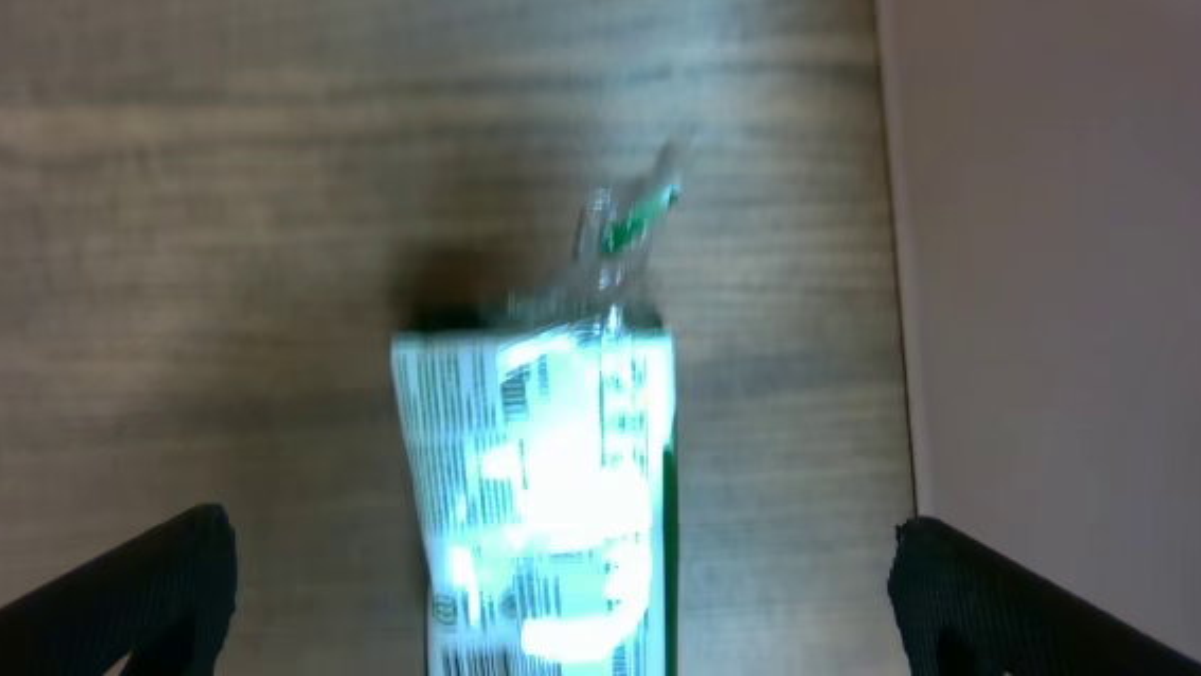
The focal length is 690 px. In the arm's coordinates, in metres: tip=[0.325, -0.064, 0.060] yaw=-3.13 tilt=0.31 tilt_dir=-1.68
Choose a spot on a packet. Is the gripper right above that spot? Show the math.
Packet: at (532, 378)
Going straight down, the gripper lands at: (557, 434)
Offset right in the image ≈ -0.005 m
Offset up in the image ≈ 0.011 m
Image right, in the arm's axes = (cos(yaw), sin(yaw)) = (cos(-3.13), sin(-3.13)) = (-1.000, -0.012)
Image up, in the arm's axes = (-sin(yaw), cos(yaw)) = (0.012, -1.000)
Move = offset right × image right + offset up × image up = -0.005 × (-1.000, -0.012) + 0.011 × (0.012, -1.000) = (0.005, -0.011) m
Goal = tip + move = (0.325, -0.064) + (0.005, -0.011) = (0.330, -0.075) m
Length of the move = √(0.005² + (-0.011)²) = 0.012 m
Lined up (within 0.02 m)? 0.012 < 0.02, so yes
